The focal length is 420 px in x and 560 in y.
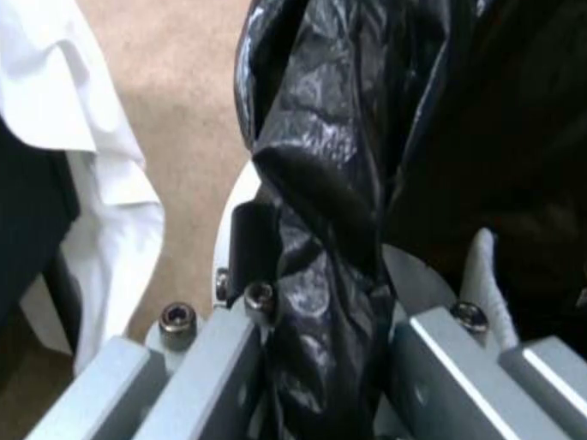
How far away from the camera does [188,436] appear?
74mm

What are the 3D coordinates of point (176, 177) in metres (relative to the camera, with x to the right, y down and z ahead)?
(-0.218, -0.059, 0.758)

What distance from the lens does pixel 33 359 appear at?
1.713 ft

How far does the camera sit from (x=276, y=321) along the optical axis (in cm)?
10.5

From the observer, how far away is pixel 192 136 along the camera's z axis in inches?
32.92

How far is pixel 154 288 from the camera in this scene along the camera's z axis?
601mm

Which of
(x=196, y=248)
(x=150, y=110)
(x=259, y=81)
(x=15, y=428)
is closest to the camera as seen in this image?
(x=259, y=81)

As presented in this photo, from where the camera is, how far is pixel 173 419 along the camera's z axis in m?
0.08

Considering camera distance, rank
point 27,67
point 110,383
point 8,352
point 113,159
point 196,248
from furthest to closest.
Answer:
1. point 196,248
2. point 8,352
3. point 113,159
4. point 27,67
5. point 110,383

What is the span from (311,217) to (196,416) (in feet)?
0.15

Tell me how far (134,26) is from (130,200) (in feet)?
3.01

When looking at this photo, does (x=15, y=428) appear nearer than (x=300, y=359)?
No

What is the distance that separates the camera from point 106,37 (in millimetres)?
1138

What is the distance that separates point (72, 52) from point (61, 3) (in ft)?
0.12

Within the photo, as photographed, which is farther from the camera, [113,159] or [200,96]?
[200,96]

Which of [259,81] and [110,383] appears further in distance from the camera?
[259,81]

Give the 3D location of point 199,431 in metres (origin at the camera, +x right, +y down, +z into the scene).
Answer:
(-0.017, 0.029, 0.075)

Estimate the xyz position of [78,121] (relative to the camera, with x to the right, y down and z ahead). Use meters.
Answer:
(-0.168, -0.057, 0.309)

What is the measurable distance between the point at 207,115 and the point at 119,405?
0.84 meters

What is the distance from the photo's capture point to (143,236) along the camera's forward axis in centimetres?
44.8

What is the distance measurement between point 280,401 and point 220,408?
0.87 inches

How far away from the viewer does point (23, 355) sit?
0.53m

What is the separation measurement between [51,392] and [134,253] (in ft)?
0.62
